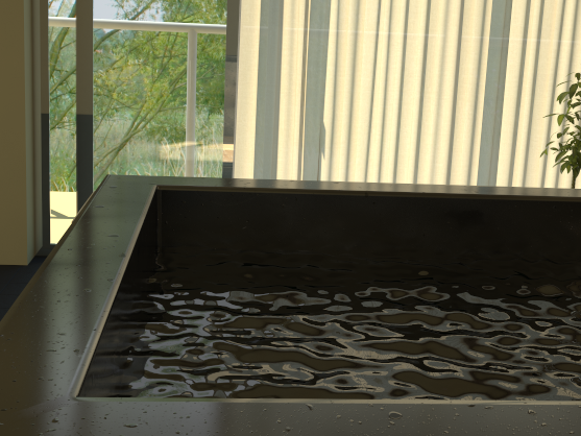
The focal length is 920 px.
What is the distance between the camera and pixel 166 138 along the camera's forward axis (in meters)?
3.91

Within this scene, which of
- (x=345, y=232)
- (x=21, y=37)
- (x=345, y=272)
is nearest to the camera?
(x=345, y=272)

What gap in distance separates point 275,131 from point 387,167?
48cm

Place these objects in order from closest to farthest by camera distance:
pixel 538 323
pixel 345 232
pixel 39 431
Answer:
pixel 39 431 → pixel 538 323 → pixel 345 232

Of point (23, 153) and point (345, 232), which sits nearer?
point (345, 232)

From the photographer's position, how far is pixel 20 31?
3.61 meters

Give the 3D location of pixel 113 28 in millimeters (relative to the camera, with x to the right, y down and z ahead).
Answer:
(-727, -776, 3797)

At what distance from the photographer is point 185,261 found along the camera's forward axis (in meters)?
1.51

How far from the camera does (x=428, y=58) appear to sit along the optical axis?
12.1 ft

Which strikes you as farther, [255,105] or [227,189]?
[255,105]

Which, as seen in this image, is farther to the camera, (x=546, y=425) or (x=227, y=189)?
(x=227, y=189)

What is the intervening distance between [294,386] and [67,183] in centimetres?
308

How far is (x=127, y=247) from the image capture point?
1.12m

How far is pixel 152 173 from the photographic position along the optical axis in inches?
155

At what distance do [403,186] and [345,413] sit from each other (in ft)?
3.28

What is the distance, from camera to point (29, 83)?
3.75 m

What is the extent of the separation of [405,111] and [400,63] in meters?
0.19

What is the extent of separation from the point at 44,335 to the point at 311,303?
57 centimetres

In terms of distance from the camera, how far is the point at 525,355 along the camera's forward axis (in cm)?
114

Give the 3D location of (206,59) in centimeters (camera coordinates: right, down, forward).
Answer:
(-35, -66, 385)

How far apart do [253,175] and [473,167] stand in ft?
2.96

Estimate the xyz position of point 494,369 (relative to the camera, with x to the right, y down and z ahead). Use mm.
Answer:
(240, 178, 1085)

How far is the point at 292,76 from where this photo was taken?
368cm
